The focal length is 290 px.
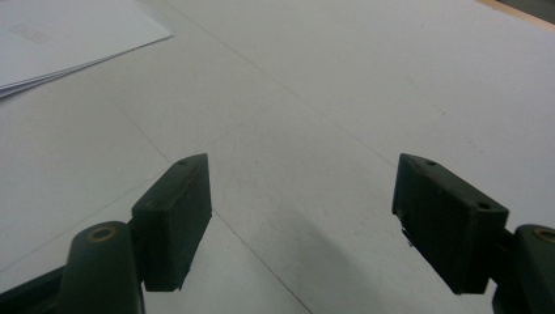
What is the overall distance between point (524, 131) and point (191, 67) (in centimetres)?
23.9

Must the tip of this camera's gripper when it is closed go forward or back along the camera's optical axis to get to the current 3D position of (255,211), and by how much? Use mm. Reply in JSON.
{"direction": "forward", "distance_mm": 25}

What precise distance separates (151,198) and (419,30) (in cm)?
29.3

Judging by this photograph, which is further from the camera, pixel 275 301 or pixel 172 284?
pixel 275 301

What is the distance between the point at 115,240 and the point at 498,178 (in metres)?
0.201

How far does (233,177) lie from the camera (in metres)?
0.147

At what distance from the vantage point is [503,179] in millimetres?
171

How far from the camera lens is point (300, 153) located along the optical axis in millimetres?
162

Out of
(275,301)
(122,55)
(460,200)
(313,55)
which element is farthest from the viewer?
(313,55)

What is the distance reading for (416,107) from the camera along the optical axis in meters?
0.201

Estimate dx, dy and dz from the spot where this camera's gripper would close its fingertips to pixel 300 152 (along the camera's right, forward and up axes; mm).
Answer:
(4, 50, 9)

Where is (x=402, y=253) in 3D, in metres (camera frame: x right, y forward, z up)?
(0.059, 0.134, -0.046)

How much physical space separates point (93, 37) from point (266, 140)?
0.495ft

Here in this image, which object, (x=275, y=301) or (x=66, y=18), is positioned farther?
(x=66, y=18)

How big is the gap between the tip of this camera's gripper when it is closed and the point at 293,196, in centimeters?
3.5

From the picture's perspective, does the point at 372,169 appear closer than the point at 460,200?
No

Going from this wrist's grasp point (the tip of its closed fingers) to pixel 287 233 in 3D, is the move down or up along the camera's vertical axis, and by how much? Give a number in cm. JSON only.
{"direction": "down", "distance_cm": 2.9}

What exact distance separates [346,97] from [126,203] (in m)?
0.149

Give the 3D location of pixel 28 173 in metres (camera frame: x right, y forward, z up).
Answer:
(-0.118, 0.134, -0.008)

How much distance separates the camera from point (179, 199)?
7.2cm

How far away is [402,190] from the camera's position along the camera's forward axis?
0.304ft

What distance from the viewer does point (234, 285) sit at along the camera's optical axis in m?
0.116

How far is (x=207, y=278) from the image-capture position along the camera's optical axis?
116 millimetres

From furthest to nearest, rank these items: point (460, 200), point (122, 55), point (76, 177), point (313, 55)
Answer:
point (313, 55) > point (122, 55) > point (76, 177) > point (460, 200)

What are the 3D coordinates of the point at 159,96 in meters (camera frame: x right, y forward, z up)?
(-0.073, 0.175, 0.037)

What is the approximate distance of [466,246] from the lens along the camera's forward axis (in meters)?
0.067

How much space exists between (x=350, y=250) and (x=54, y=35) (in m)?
0.237
